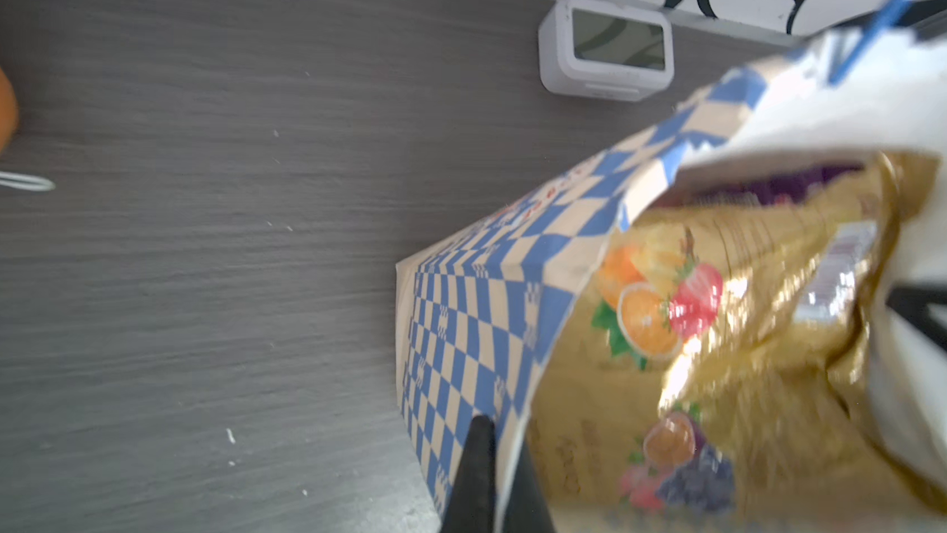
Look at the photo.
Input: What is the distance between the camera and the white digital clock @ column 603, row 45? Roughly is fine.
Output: I'd estimate 0.37 meters.
